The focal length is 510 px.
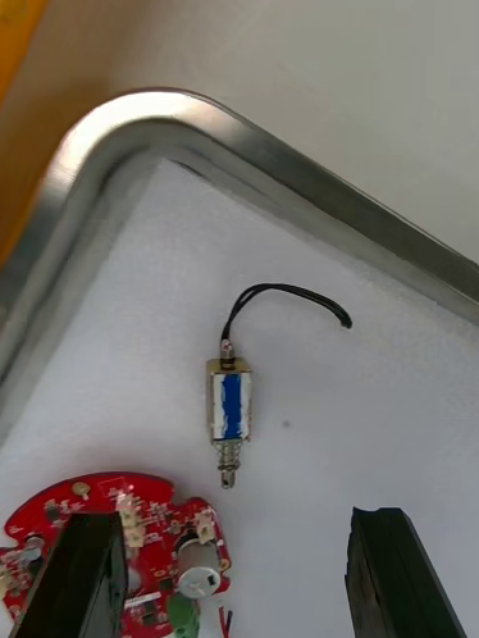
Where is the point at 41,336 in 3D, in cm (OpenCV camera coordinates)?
(-7.5, 0.6, 19.1)

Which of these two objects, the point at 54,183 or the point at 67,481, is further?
the point at 67,481

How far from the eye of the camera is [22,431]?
7.87 inches

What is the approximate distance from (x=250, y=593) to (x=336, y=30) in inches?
9.27

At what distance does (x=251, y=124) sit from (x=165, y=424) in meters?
0.120

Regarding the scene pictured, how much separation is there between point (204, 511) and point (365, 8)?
0.665 ft

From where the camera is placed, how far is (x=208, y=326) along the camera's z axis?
198 mm

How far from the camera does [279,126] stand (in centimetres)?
18.6

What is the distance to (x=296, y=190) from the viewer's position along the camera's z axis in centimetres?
16.3

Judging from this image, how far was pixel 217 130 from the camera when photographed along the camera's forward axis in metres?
0.156

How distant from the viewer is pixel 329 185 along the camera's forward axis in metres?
0.163

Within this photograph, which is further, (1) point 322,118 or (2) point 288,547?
(2) point 288,547

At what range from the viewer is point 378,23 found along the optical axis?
0.593 ft

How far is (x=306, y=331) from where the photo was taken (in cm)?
20.3

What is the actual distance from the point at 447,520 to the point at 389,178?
0.501 feet

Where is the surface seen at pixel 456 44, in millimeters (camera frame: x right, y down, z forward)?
(83, -105, 185)

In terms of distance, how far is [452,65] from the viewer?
0.613 ft

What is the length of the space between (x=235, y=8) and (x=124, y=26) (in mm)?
40

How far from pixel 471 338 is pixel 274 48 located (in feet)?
0.462

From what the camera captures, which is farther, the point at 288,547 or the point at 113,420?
the point at 288,547

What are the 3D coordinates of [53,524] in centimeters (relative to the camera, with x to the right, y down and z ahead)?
(-7.1, 7.8, 19.6)

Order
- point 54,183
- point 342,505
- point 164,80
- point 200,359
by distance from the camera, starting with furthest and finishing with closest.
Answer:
1. point 342,505
2. point 200,359
3. point 164,80
4. point 54,183

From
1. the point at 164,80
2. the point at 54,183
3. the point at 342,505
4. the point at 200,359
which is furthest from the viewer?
the point at 342,505
